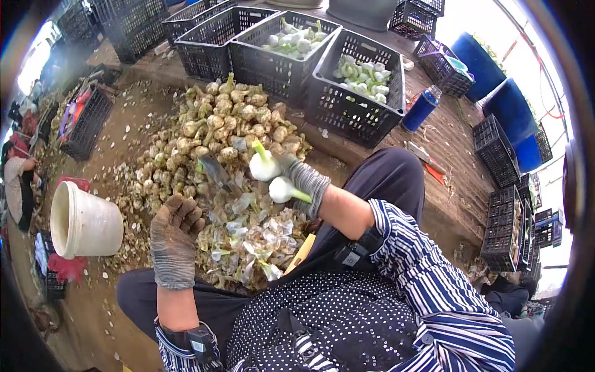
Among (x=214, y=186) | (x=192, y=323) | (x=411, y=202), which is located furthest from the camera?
(x=214, y=186)

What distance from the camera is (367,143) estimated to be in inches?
25.94

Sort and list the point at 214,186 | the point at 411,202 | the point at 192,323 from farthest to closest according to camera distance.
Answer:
the point at 214,186
the point at 411,202
the point at 192,323

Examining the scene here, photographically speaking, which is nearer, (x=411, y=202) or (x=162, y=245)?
(x=162, y=245)

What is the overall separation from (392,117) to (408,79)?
63.0cm

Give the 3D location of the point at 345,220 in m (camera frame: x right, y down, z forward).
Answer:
(0.095, 0.056, 0.297)

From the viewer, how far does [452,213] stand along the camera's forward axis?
648 millimetres

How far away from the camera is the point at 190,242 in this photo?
11.59 inches

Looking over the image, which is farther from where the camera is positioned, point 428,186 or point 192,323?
point 428,186

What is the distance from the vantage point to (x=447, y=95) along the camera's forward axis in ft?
2.651

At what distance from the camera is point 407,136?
2.362 feet

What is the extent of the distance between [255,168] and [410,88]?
1.048 m

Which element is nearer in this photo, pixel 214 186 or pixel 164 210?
pixel 164 210

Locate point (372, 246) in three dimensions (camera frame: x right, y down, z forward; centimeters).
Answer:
(13.8, 9.9, 27.5)

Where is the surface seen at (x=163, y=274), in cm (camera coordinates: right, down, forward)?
(-18.0, 12.9, 21.1)

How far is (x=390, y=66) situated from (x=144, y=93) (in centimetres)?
135.5

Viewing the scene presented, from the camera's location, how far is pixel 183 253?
26.2 cm

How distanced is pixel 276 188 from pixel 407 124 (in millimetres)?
732

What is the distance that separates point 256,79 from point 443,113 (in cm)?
109.9

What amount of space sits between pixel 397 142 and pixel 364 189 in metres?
0.519

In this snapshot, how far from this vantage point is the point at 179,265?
0.235 metres

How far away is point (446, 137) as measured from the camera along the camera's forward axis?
30.02 inches

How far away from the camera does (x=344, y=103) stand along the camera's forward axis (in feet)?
1.780
